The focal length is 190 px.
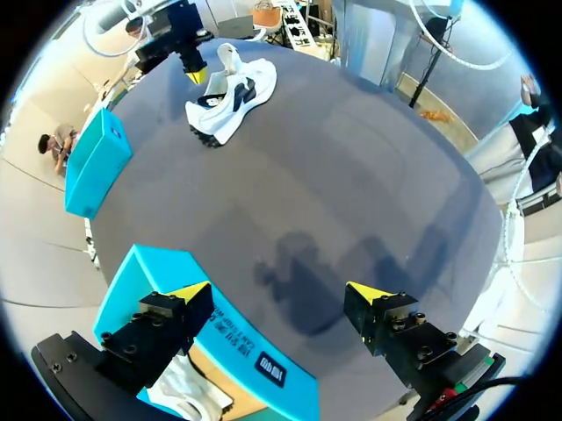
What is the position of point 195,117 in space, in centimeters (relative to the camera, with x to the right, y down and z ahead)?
(-16.5, -19.0, 30.1)

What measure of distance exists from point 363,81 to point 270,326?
64.2cm

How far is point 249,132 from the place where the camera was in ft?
1.26

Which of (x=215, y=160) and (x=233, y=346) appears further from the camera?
(x=215, y=160)

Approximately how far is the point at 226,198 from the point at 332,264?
23.1cm

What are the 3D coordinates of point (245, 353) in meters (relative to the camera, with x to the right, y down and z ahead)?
(-0.047, 0.194, 0.202)

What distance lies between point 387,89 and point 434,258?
2.858ft

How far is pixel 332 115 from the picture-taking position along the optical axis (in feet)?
1.21

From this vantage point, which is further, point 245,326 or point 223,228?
point 223,228

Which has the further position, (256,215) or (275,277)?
(256,215)

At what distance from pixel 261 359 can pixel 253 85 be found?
1.761 feet

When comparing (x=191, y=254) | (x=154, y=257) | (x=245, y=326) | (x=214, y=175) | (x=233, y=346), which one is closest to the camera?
(x=233, y=346)

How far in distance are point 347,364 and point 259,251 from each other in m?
0.28

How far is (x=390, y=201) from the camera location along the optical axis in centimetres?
30.9

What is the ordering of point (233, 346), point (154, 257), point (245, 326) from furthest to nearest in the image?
1. point (245, 326)
2. point (154, 257)
3. point (233, 346)

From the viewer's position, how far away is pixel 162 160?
0.41 m

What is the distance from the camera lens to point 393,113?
352mm

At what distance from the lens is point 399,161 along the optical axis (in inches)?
12.74

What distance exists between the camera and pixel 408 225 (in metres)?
0.29

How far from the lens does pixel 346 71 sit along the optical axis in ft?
1.32

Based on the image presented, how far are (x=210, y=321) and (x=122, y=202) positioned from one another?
0.45 metres

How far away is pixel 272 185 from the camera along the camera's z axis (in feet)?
1.13

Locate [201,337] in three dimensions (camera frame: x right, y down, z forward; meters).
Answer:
(-0.093, 0.147, 0.173)
